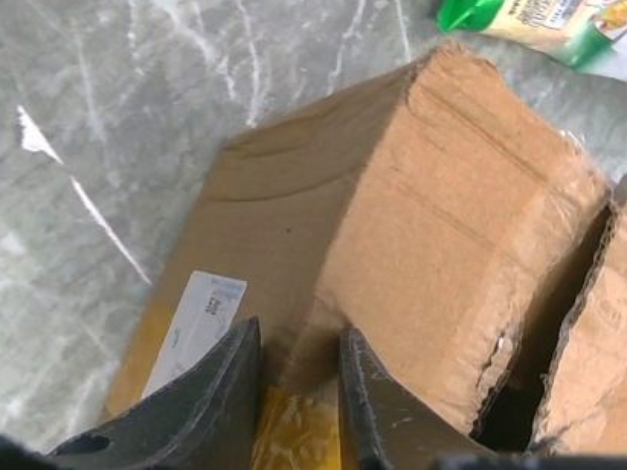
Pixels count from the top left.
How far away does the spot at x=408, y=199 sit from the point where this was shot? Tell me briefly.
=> Seen from the camera, the spot at x=408, y=199 lies at a depth of 5.9 in.
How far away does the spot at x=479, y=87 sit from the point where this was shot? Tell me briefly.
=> Seen from the camera, the spot at x=479, y=87 lies at a depth of 6.2 in.
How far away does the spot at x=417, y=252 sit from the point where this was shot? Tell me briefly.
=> Seen from the camera, the spot at x=417, y=252 lies at a depth of 6.1 in.
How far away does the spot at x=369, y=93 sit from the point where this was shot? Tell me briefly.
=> Seen from the camera, the spot at x=369, y=93 lies at a depth of 6.3 in.
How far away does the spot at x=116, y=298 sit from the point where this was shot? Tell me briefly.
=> Seen from the camera, the spot at x=116, y=298 lies at a depth of 11.5 in.
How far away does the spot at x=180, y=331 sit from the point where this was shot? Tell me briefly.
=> Seen from the camera, the spot at x=180, y=331 lies at a depth of 8.2 in.
